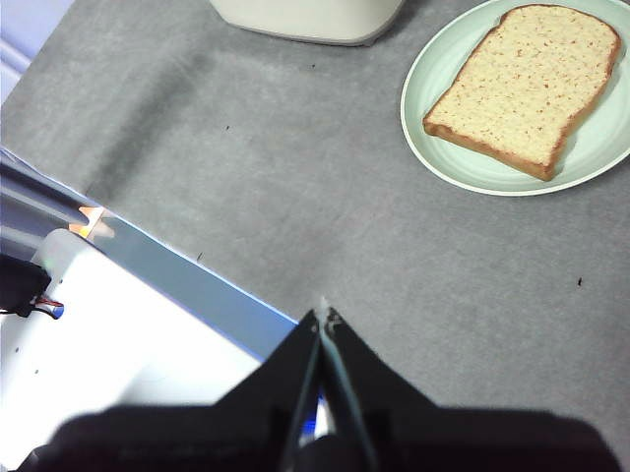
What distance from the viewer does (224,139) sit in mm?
512

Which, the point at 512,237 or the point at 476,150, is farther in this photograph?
the point at 476,150

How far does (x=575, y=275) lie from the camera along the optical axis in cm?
32.1

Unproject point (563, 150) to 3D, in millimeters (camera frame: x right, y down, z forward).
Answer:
(191, -67, 355)

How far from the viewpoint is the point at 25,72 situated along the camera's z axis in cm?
75.6

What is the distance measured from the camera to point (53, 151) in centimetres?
63.6

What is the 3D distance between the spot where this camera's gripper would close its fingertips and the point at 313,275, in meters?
0.273

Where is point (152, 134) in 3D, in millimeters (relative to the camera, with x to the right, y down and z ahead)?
(-217, -128, 565)

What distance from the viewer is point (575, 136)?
0.355m

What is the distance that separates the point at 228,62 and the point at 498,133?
1.144 ft

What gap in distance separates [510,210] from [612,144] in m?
0.088

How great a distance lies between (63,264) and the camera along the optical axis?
1.822 feet

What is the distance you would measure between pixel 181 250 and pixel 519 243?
0.333m

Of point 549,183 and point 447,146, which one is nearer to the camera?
point 549,183

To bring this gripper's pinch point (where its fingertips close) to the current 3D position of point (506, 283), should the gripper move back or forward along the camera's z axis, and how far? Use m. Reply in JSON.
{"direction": "forward", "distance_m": 0.204}

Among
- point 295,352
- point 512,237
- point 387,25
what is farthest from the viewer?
point 387,25

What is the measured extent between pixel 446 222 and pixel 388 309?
0.088 m

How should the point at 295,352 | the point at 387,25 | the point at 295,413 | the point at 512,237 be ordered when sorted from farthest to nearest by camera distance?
the point at 387,25 → the point at 512,237 → the point at 295,352 → the point at 295,413

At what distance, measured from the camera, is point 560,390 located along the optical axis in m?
0.301

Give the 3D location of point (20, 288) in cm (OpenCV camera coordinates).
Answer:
(-35.1, 6.3, 51.6)

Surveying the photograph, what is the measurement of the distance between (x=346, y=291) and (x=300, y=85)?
0.245 meters

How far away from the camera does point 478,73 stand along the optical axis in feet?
1.263

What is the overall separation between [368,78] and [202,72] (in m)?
0.233

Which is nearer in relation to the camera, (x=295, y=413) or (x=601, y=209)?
(x=295, y=413)

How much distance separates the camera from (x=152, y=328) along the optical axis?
0.468 m

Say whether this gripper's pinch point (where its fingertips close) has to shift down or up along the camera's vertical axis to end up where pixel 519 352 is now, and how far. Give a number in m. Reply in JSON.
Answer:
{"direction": "down", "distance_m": 0.059}

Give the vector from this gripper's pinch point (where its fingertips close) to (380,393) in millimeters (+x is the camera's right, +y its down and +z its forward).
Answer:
(11, 4, -50)
